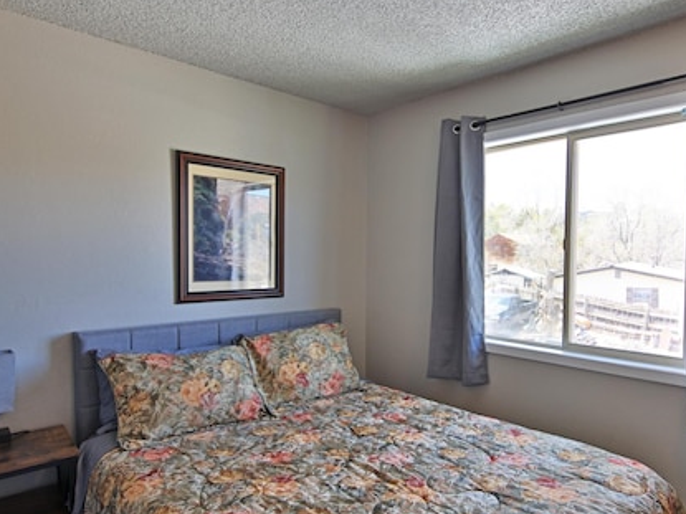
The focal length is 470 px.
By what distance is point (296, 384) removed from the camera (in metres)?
2.61

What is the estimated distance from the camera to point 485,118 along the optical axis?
279 cm

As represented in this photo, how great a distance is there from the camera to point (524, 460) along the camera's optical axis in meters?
1.77

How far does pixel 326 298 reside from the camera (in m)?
3.39

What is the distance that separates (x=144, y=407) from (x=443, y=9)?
7.15 feet

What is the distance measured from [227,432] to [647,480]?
5.64 ft

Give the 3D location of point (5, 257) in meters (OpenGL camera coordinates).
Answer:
(-1.49, -0.01, -2.23)

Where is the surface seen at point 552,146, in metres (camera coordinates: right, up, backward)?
(1.19, 0.62, -2.61)

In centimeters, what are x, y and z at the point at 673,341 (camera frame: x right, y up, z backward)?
(157, -40, -211)

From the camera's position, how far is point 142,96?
261 centimetres

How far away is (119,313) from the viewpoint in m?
2.52

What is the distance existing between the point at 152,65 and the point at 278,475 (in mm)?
2179

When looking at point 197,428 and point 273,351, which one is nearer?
point 197,428

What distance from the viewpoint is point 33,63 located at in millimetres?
2312

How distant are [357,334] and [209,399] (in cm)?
150

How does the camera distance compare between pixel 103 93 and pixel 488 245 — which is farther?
pixel 488 245

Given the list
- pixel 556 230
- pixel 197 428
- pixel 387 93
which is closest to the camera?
pixel 197 428

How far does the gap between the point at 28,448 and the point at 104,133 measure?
4.90 ft

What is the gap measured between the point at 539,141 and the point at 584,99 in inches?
14.2

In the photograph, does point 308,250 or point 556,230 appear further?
point 308,250

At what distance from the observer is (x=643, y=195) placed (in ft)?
7.34

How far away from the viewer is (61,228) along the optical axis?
237cm

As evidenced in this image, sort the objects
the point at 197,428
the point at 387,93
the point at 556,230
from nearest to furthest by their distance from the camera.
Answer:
the point at 197,428
the point at 556,230
the point at 387,93
